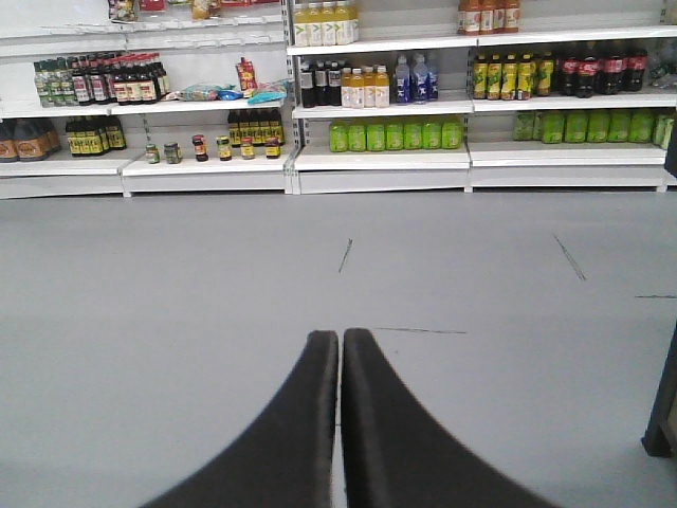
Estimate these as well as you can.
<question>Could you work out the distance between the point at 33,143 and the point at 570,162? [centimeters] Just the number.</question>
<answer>289</answer>
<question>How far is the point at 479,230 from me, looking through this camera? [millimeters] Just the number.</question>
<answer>2270</answer>
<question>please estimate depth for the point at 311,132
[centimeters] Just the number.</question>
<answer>306</answer>
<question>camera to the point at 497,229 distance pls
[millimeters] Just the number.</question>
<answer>2269</answer>
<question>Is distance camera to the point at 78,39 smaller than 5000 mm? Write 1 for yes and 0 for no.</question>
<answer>1</answer>
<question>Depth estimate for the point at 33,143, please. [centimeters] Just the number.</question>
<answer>301</answer>
